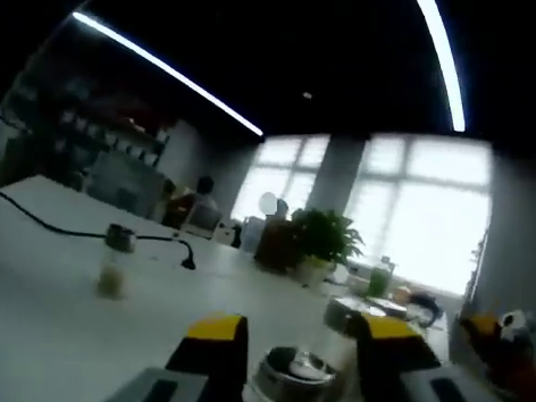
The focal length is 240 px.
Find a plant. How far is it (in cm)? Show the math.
Pixel: (326, 237)
Edge pixels: (295, 233), (361, 238)
Apparent size = √((361 − 295)² + (238 − 233)²) = 66 px
Physical size ≈ 31.3 cm
Depth = focal length × physical size / apparent size = 240 × 31.3 / 66 = 113.8 cm
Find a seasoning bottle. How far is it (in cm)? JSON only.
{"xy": [119, 237], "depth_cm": 22.1}
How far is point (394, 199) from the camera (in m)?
2.68
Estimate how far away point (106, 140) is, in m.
3.25
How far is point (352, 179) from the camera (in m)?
3.11
